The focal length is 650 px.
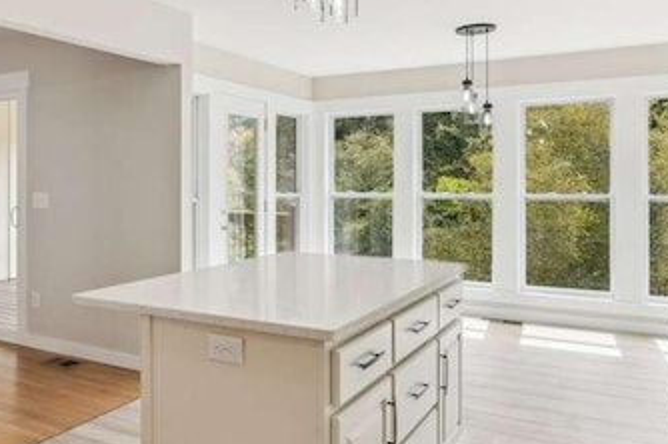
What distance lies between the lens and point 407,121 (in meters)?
6.67

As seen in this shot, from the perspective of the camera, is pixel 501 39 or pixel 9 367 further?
pixel 501 39

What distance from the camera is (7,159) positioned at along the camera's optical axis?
20.9ft

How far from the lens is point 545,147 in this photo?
6.25 metres

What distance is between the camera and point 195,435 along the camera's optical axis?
6.37 ft

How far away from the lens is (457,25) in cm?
480

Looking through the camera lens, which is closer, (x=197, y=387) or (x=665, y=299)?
(x=197, y=387)

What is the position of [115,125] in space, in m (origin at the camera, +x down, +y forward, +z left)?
(-0.69, 4.39, 1.55)

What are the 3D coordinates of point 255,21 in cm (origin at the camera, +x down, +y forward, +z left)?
(-142, 448, 56)

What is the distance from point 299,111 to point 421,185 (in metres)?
1.45

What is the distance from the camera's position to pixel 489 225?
6.46 metres

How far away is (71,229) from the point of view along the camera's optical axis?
15.0 ft

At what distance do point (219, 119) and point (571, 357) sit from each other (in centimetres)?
325

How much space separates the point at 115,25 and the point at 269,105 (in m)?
2.65

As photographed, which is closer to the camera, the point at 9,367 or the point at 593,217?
the point at 9,367

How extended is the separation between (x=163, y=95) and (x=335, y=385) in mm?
2926

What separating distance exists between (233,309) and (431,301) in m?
1.02

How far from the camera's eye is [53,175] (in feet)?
15.2

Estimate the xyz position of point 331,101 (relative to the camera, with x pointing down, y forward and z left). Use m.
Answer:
(-1.30, 6.94, 0.05)

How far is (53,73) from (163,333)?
336 cm

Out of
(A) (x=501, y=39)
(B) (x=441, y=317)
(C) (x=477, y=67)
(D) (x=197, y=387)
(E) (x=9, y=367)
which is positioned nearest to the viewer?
(D) (x=197, y=387)

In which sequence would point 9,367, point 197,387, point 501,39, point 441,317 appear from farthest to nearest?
point 501,39
point 9,367
point 441,317
point 197,387

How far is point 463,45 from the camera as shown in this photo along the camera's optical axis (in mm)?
5521
